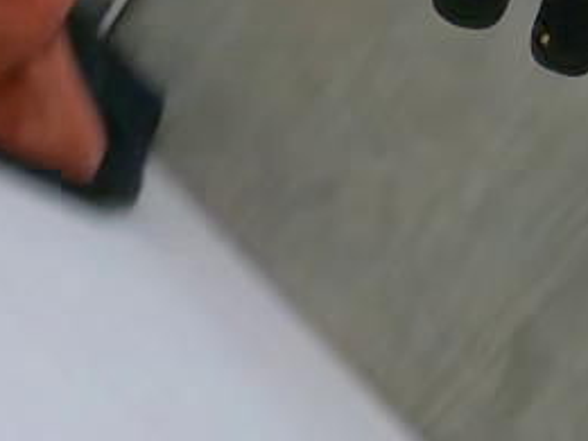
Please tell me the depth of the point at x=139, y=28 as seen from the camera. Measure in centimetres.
It's about 100.4cm away.
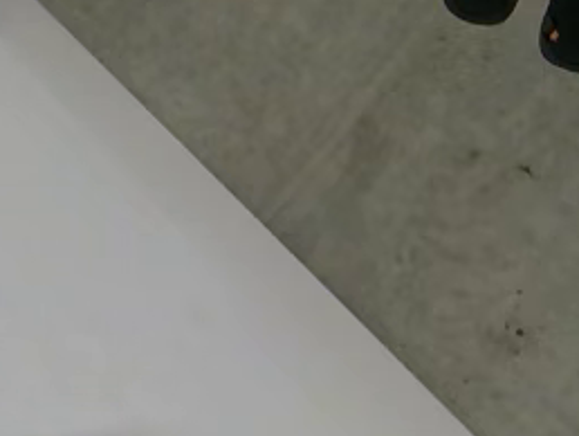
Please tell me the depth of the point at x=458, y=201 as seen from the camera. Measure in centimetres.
It's about 67.9cm away.
